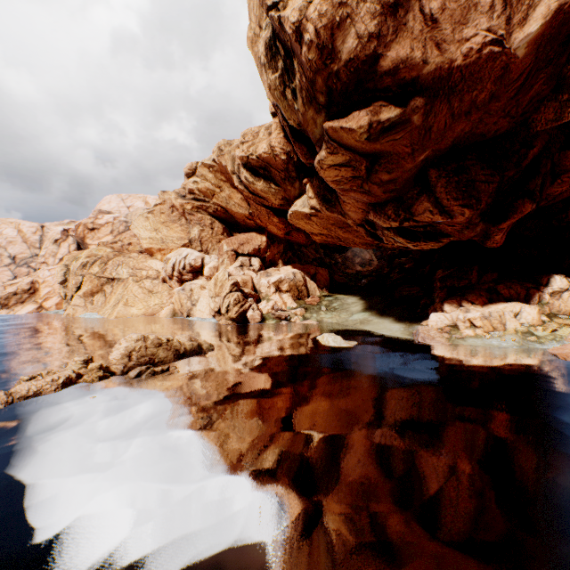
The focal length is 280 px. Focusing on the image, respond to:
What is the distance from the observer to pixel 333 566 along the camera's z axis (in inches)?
271

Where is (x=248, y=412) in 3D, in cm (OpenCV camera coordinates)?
(-188, 668, 1489)

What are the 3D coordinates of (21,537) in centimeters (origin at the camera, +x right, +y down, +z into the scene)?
(-725, 696, 785)

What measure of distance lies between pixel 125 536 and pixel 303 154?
36.3 meters

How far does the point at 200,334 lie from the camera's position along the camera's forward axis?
36031mm

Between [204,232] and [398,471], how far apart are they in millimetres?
59593

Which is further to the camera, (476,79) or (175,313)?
(175,313)

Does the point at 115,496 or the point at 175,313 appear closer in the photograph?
the point at 115,496

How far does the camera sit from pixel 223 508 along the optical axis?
28.5 feet

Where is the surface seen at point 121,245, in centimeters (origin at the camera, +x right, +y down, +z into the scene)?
(-4218, -1023, 7356)

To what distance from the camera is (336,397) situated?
16469 mm

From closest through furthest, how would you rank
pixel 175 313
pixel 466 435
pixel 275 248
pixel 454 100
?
pixel 466 435 < pixel 454 100 < pixel 175 313 < pixel 275 248

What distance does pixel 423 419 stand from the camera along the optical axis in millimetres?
13734

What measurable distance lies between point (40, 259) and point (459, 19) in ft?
329

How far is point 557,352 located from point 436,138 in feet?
67.9

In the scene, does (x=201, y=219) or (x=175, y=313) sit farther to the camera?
(x=201, y=219)

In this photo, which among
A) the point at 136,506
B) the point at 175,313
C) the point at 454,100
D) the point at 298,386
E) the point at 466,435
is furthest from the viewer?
the point at 175,313

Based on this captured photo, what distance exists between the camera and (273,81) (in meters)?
25.2

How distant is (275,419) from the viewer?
1405cm

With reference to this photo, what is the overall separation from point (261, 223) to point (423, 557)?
178ft

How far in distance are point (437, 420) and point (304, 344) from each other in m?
16.9

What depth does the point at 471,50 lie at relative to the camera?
18.1 m

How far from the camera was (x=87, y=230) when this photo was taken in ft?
261
